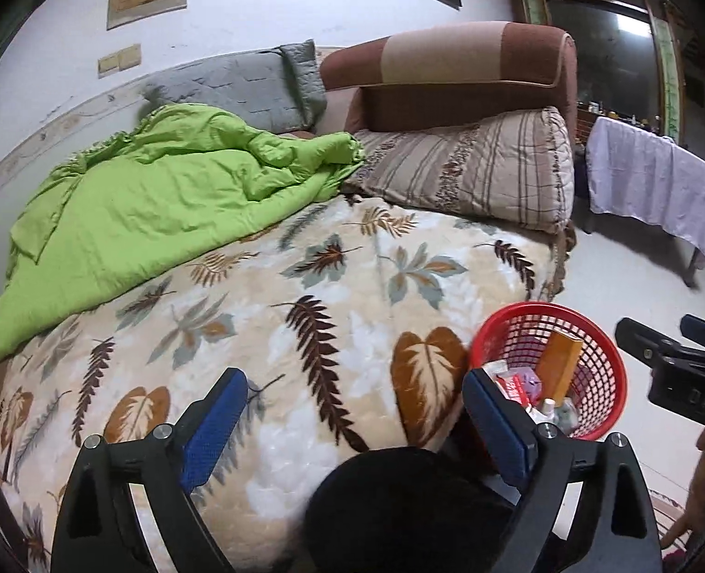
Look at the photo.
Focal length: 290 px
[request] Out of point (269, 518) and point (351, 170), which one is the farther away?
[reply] Point (351, 170)
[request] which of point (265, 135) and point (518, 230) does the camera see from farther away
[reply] Point (265, 135)
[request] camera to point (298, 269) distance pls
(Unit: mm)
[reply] About 487 mm
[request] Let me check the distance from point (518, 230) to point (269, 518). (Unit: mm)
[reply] About 614 mm
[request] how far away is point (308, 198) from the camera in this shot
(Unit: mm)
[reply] About 730 mm
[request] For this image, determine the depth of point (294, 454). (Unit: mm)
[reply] About 223 mm
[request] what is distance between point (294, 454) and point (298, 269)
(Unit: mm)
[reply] About 323 mm
